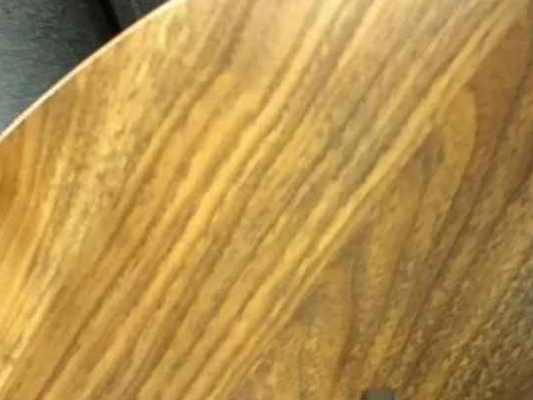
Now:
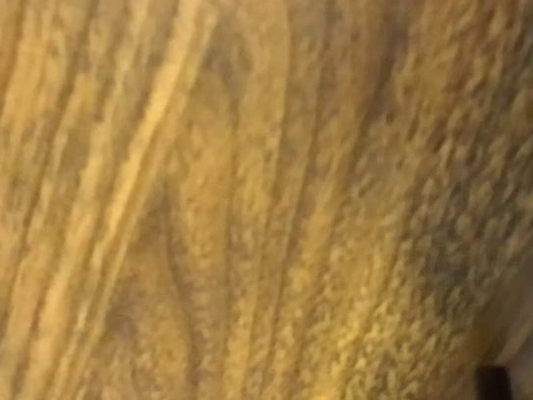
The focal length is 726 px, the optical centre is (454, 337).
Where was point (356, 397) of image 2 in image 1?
[454, 386]
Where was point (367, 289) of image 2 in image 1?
[481, 310]
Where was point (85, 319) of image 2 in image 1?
[279, 310]
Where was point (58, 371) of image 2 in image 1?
[246, 345]
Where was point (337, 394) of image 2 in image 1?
[442, 383]
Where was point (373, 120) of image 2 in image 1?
[512, 202]
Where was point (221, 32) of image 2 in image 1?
[430, 137]
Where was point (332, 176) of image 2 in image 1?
[477, 233]
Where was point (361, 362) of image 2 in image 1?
[464, 361]
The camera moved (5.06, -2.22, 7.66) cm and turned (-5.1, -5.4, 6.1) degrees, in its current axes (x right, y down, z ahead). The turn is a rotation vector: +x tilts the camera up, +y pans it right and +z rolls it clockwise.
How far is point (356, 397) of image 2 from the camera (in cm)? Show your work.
Same point in image 1: (454, 386)
Lens distortion: small
With the camera's turn undone = (454, 386) rotated by (5.1, 5.4, -6.1) degrees = (524, 318)
Parallax in x = 524 - 356 = 168 px
Pixels from centre = 524 - 454 = 70 px
Depth = (focal length · move right - pixels from centre · move ahead) / parallax = (726 · 5.06 - 70 · 7.66) / 168 = (3673.56 - 536.2) / 168 = 3137.36 / 168 = 18.7 cm
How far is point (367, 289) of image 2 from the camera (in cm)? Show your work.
Same point in image 1: (481, 310)
Lens distortion: small
With the camera's turn undone = (481, 310) rotated by (5.1, 5.4, -6.1) degrees = (544, 238)
Parallax in x = 544 - 367 = 177 px
Pixels from centre = 544 - 454 = 90 px
Depth = (focal length · move right - pixels from centre · move ahead) / parallax = (726 · 5.06 - 90 · 7.66) / 177 = (3673.56 - 689.4) / 177 = 2984.16 / 177 = 16.9 cm
